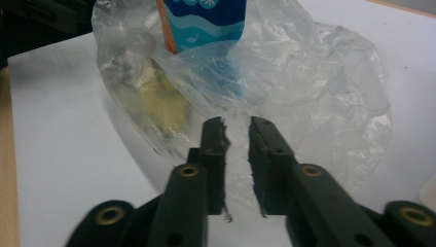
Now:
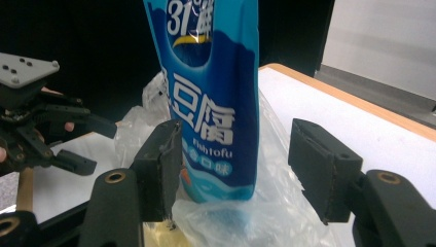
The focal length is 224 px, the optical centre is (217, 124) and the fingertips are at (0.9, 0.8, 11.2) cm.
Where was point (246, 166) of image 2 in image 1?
out of view
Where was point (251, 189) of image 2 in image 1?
[241, 28]
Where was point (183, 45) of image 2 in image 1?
out of view
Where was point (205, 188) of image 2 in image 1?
[190, 41]
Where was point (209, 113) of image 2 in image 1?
out of view
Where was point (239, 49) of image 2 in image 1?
out of view
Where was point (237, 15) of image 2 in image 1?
out of view
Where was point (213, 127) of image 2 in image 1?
out of view
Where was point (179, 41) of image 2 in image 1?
out of view
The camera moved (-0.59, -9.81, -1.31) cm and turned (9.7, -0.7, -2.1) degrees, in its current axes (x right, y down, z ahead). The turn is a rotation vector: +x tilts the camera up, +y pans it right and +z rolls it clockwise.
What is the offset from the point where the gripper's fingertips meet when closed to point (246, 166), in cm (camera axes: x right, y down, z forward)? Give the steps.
In image 1: out of view, so can't triangulate
Depth ≈ 17.6 cm
Right of the camera = (x - centre x) · depth / focal length = (246 - 217) · 17.6 / 224 = 2.3 cm
Down from the camera = (y - centre y) · depth / focal length = (166 - 124) · 17.6 / 224 = 3.3 cm
From the fingertips = (right, down, depth) - fingertips = (2.3, 3.3, 17.6) - (0.9, 0.8, 11.2) = (1.4, 2.5, 6.4) cm
Between the fingers? no
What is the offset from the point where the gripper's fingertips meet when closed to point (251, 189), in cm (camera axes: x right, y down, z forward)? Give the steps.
In image 1: (241, 28)
Lens distortion: small
With the camera's turn undone = (241, 28) rotated by (-9.7, 0.7, 2.1) degrees = (245, 71)
Parallax in y = 71 - 189 = -118 px
Pixels from centre = 71 - 124 = -53 px
Depth = (focal length · move down - pixels from centre · move ahead) / parallax = (224 · (-9.81) - (-53) · (-1.31)) / (-118) = (-2197.44 - 69.43) / (-118) = -2266.87 / (-118) = 19.2 cm
Right of the camera ≈ 3.0 cm
Down from the camera ≈ 5.7 cm
From the fingertips = (right, down, depth) - fingertips = (3.0, 5.7, 19.2) - (0.9, 0.8, 11.2) = (2.1, 4.9, 8.0) cm
Between the fingers? no
